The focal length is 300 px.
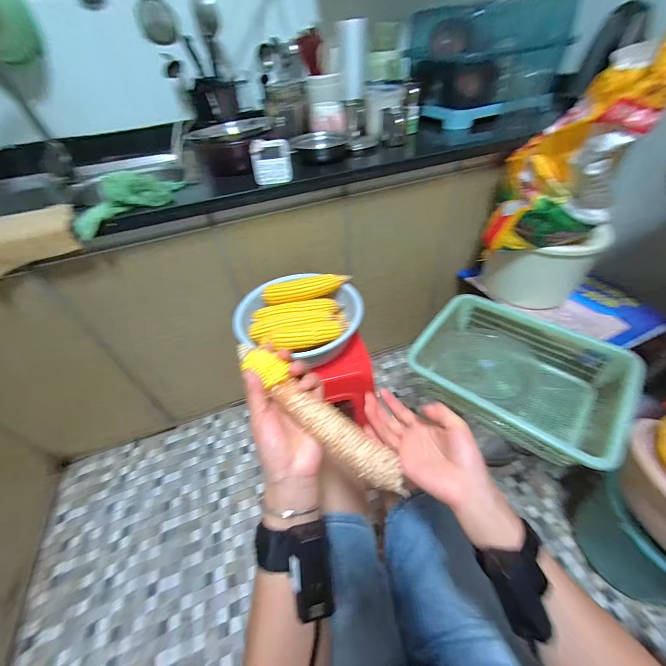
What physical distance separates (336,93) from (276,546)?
3.650ft

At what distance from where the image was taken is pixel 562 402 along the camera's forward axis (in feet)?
2.493

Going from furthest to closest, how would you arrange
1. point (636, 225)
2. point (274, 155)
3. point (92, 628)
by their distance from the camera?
point (636, 225) → point (92, 628) → point (274, 155)

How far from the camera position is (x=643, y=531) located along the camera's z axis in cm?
58.4

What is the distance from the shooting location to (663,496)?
526 millimetres

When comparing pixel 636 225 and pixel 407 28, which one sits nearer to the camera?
pixel 407 28

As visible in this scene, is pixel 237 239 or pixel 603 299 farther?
pixel 603 299

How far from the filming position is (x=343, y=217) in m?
0.891

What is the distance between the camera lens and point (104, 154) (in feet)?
2.977

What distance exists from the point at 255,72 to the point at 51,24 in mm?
504

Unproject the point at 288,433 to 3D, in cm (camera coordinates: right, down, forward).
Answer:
(-4.6, 10.4, 31.0)

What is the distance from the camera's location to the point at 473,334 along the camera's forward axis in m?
0.919

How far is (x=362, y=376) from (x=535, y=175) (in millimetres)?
668

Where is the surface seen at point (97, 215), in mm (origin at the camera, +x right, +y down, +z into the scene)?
(-471, -235, 600)

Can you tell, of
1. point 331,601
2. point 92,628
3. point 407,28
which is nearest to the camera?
point 331,601

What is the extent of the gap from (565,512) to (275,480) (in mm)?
1036

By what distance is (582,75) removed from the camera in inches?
36.03

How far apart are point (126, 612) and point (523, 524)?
1027 millimetres

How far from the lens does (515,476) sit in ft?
3.089

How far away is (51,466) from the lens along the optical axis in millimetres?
1015

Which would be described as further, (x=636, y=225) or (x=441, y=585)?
(x=636, y=225)

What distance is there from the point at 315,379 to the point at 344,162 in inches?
28.04

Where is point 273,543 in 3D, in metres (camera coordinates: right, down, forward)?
(-0.055, 0.195, 0.278)
